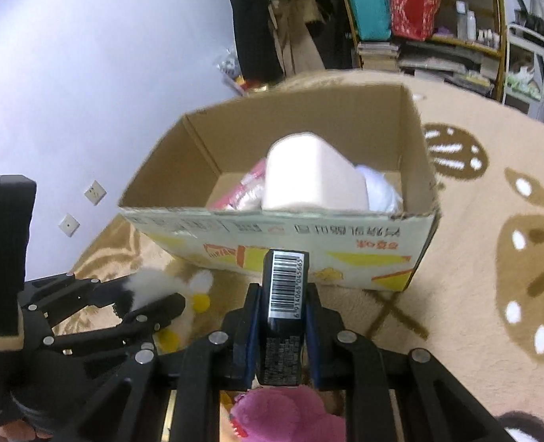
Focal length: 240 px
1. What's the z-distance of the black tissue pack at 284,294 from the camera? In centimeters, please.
Looks like 9.9 cm.
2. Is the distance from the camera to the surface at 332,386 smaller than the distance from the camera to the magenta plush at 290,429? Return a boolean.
True
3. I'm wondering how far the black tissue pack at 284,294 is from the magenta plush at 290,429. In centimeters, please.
Straight line: 10.1 cm.
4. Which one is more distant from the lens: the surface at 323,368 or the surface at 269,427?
I'd go with the surface at 269,427.
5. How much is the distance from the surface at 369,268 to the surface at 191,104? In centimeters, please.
It comes to 121.3 cm.
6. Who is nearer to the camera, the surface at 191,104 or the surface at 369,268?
Looks like the surface at 369,268.
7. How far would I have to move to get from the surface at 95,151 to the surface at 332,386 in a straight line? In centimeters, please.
About 118.7 cm apart.
